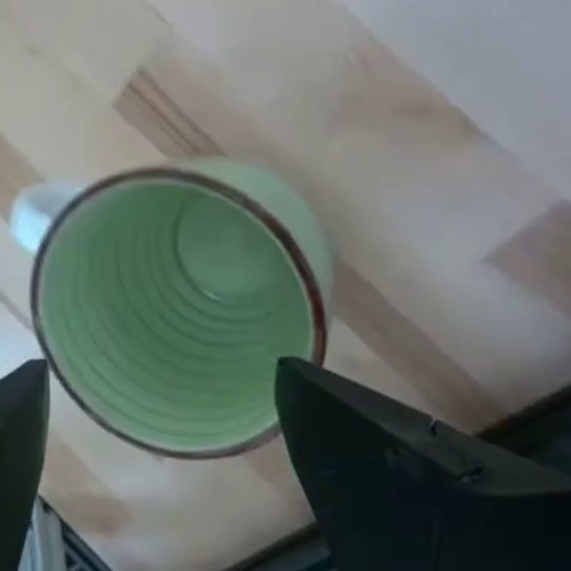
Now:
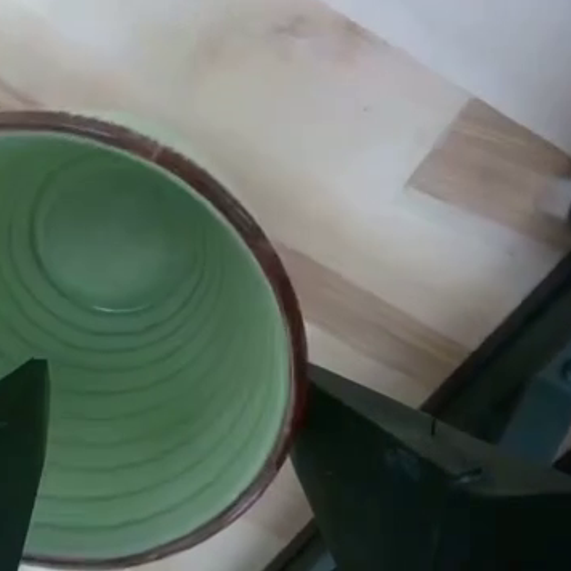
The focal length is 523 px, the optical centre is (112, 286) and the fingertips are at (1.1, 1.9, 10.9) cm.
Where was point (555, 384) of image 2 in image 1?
[570, 455]
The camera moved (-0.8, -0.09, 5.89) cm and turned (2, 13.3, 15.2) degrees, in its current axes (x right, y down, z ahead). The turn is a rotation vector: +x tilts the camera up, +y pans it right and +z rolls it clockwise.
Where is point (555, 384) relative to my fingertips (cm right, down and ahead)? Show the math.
Match in image 1: (570, 455)
Lens distortion: small
Corrected for the turn = (570, 455) rotated by (-2, -13.3, -15.2) degrees = (417, 354)
Parallax in x = 417 - 555 = -138 px
Pixels from centre = 417 - 112 = 305 px
Depth = (focal length × move right - pixels from centre × move ahead) / parallax = (523 × (-0.8) - 305 × 5.89) / (-138) = (-418.4 - 1796.45) / (-138) = -2214.85 / (-138) = 16.0 cm
Right of the camera ≈ 13.8 cm
Down from the camera ≈ 3.1 cm
Offset = (right, down, depth) - fingertips = (13.8, 3.1, 16.0) - (1.1, 1.9, 10.9) = (12.7, 1.2, 5.1) cm
Would closing now pinch that exact spot? no
